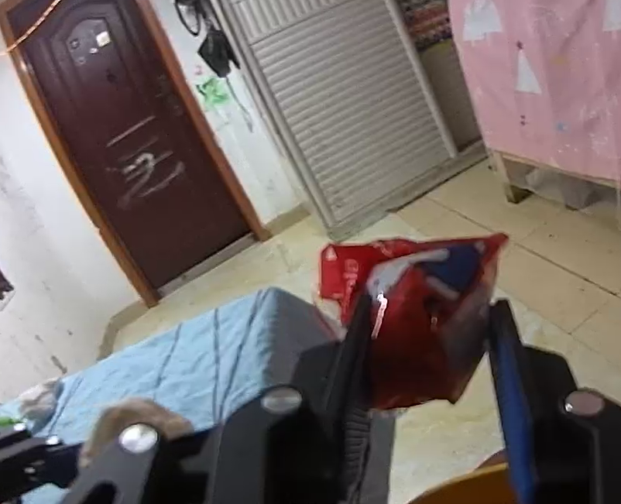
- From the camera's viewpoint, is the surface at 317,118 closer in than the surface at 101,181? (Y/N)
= Y
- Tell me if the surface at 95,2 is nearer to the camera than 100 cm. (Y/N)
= N
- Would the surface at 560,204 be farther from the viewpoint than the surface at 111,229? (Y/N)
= N
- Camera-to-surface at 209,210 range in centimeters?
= 284
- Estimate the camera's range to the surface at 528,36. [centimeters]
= 124
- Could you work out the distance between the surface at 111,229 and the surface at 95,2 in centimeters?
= 133
